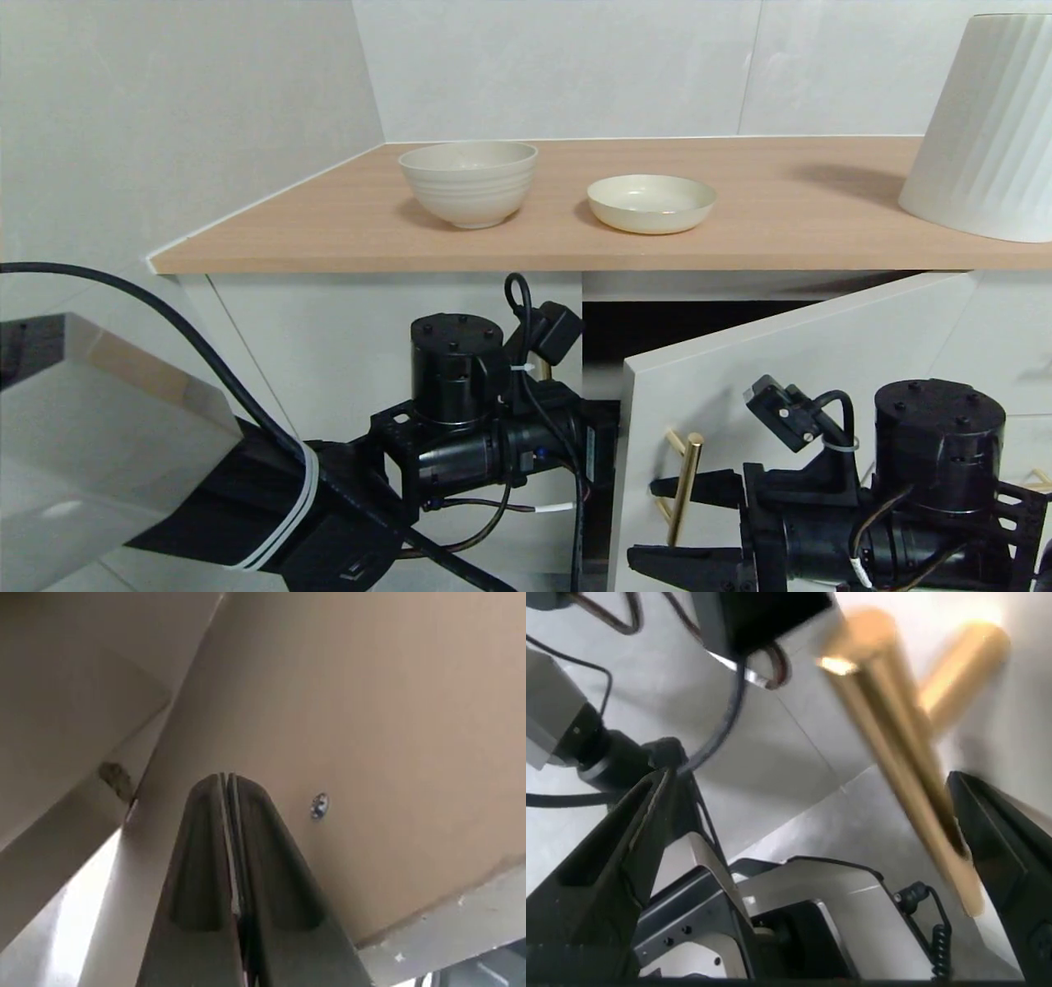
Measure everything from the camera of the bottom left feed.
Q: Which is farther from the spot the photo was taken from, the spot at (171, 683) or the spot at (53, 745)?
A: The spot at (171, 683)
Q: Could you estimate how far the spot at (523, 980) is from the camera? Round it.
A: 43cm
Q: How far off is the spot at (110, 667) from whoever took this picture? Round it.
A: 48cm
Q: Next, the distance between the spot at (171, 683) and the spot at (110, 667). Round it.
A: 7cm
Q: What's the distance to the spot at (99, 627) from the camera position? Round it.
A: 49cm
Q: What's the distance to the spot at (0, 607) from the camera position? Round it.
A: 45cm
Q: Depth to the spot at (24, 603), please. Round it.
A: 47cm
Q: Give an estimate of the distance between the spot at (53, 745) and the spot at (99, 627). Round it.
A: 17cm
